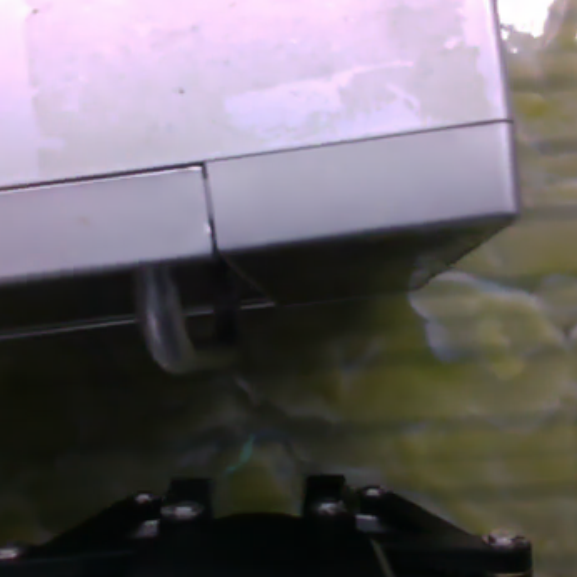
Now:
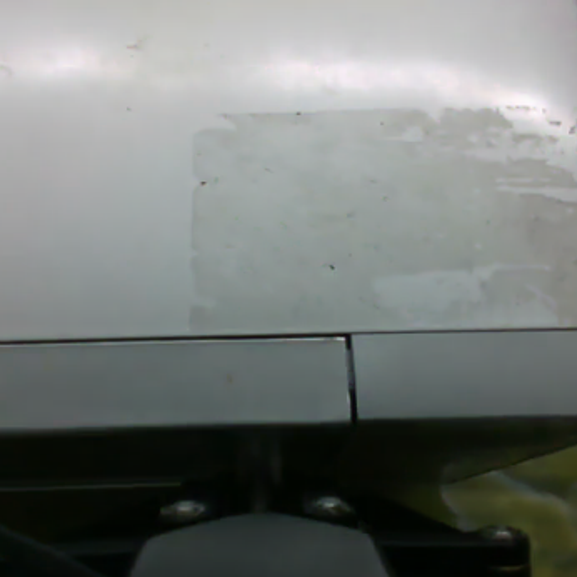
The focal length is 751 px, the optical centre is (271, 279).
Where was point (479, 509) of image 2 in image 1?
[449, 312]
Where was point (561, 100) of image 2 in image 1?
out of view
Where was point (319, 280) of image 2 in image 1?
[167, 107]
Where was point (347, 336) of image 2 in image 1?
[202, 164]
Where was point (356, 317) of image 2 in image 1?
[209, 143]
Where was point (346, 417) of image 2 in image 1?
[206, 249]
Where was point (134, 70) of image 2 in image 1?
out of view
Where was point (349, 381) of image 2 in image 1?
[207, 211]
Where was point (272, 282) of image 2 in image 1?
[119, 114]
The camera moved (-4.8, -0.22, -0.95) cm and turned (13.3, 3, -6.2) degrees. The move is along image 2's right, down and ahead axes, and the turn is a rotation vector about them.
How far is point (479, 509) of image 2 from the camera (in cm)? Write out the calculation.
Same point in image 1: (449, 312)
Lens distortion: small
Corrected for the turn = (449, 312) rotated by (-13.3, -3, 6.2) degrees = (400, 508)
Disparity in x = 400 - 479 = -79 px
Pixels from centre = 400 - 271 = 129 px
Depth = (focal length * move right - pixels from centre * move ahead) / disparity = (751 * (-4.8) - 129 * (-0.95)) / (-79) = (-3604.8 - (-122.55)) / (-79) = -3482.25 / (-79) = 44.1 cm
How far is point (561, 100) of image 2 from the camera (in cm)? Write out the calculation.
Same point in image 1: out of view, so can't triangulate
Estimated depth ≈ 22.5 cm
